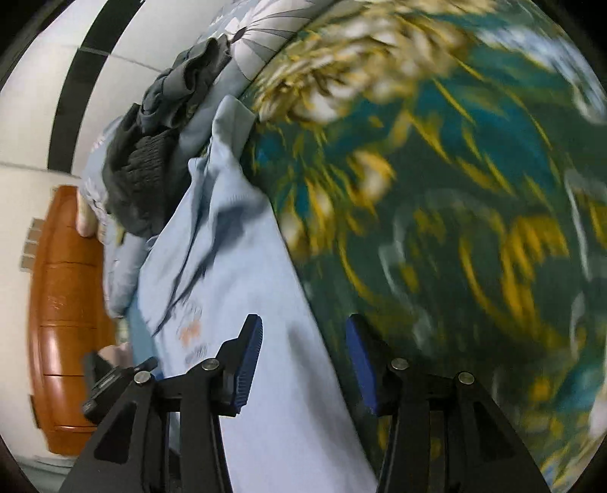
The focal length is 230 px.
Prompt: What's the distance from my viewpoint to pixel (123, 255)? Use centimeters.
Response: 51.3 cm

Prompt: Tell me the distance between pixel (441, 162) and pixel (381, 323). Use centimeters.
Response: 9.0 cm

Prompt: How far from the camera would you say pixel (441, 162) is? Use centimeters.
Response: 9.7 cm

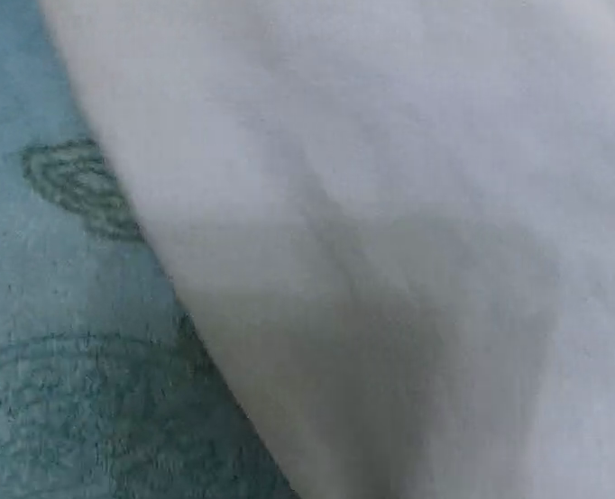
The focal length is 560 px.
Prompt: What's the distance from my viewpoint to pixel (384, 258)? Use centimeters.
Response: 12.9 cm

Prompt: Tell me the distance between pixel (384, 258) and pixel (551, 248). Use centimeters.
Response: 4.2 cm

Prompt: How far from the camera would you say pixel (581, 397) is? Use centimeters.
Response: 12.9 cm

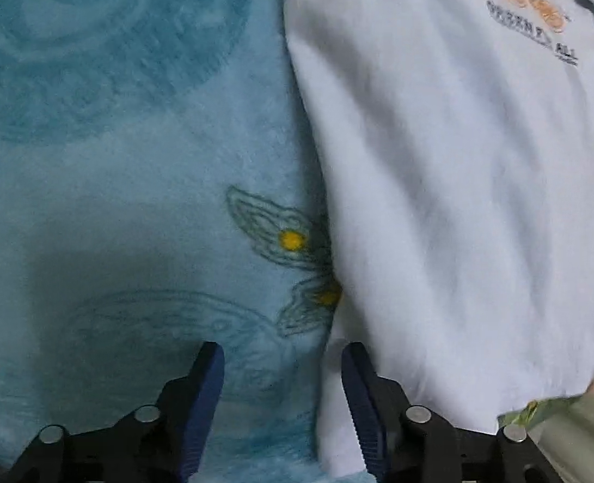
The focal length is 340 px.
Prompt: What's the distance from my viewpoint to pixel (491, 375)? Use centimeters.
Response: 15.6 cm

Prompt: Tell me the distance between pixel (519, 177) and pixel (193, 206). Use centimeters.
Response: 14.9 cm

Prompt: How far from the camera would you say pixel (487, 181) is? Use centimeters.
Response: 13.4 cm

